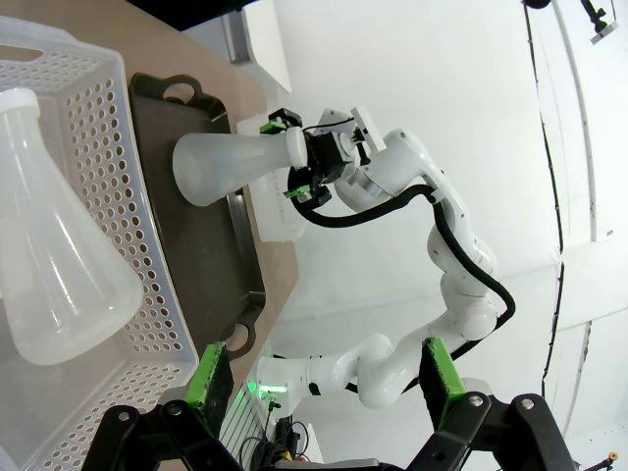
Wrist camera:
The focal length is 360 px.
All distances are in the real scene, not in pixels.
The point at <445, 45> and the point at <139, 262> are 1.6 m apart.
Looking through the camera, the point at <139, 262> is about 0.3 m away.
The distance from the camera to the point at <445, 45> is 1.4 m.
